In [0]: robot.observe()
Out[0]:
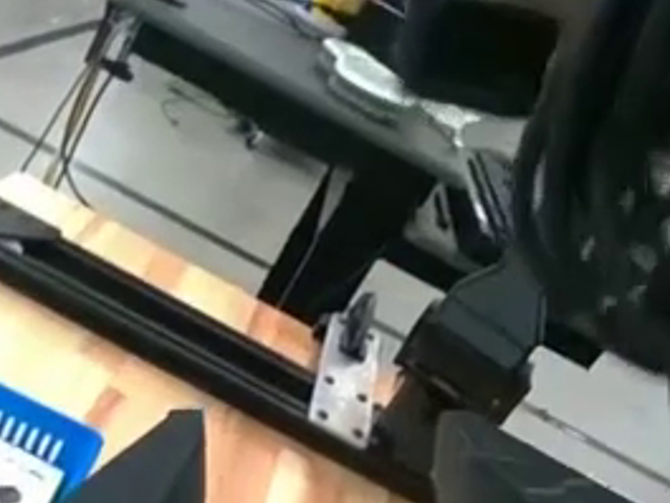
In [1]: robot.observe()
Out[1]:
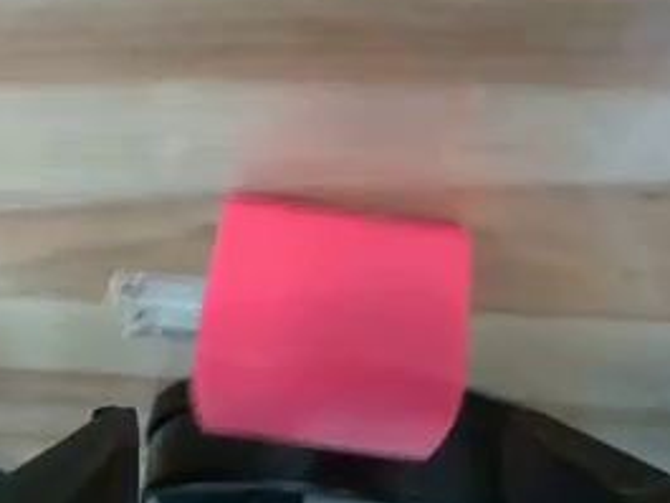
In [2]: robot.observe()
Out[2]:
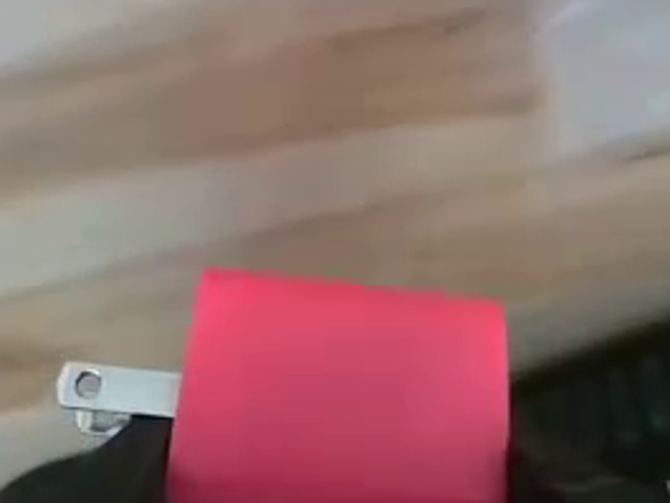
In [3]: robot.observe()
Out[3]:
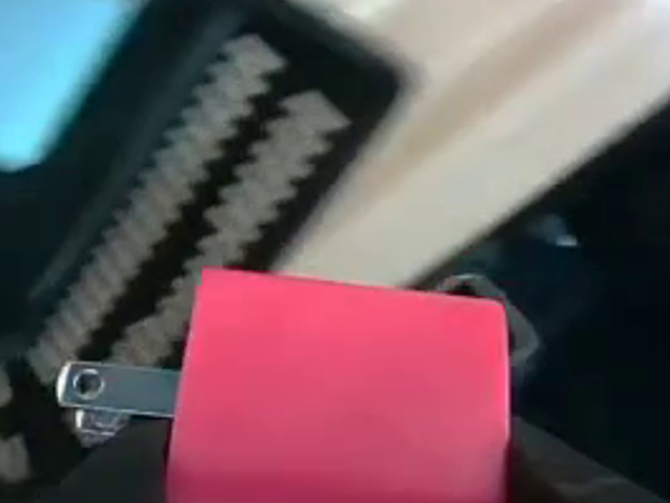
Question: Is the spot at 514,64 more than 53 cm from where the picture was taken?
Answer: no

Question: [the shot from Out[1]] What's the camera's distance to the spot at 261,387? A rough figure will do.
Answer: 13 cm

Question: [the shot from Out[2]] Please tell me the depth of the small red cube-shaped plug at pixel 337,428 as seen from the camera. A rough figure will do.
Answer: 10 cm

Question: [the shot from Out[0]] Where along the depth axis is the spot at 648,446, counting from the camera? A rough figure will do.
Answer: 327 cm

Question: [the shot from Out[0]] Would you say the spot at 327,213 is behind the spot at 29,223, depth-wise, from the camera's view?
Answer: yes

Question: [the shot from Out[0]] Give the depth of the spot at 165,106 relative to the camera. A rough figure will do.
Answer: 398 cm

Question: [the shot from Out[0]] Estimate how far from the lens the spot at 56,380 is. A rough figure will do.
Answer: 54 cm

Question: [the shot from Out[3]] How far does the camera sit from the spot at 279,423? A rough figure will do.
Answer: 10 cm

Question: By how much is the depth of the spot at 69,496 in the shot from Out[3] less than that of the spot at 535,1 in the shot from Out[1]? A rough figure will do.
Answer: 3 cm

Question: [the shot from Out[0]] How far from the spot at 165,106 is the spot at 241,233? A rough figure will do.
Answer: 114 cm

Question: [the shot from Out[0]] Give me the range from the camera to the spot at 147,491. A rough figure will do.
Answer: 8 cm

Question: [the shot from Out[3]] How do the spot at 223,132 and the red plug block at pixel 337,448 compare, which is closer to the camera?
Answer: the red plug block at pixel 337,448

